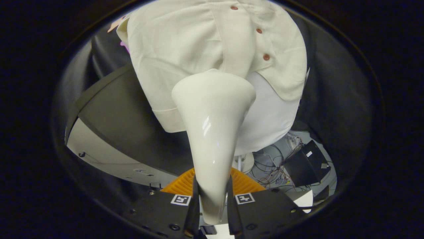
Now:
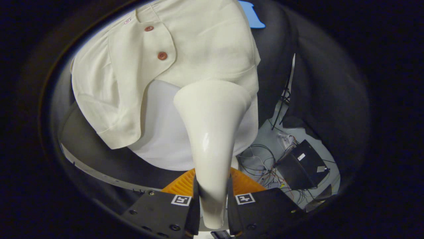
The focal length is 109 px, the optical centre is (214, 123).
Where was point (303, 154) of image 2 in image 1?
[310, 151]
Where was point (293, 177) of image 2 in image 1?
[299, 174]
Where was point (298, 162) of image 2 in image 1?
[307, 158]
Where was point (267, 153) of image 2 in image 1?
[276, 152]
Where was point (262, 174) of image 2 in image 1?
[272, 170]
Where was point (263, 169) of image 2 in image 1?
[273, 166]
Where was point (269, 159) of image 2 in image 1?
[278, 157]
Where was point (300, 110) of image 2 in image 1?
[307, 115]
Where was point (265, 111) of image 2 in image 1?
hidden
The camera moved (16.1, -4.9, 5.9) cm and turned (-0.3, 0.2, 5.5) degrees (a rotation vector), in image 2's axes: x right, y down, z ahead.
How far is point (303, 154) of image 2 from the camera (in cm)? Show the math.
Match in image 1: (310, 151)
Lens distortion: too large to triangulate
Depth by eye ≈ 43.7 cm
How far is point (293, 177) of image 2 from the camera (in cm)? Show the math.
Match in image 1: (299, 174)
Lens distortion: too large to triangulate
Depth by eye ≈ 50.2 cm
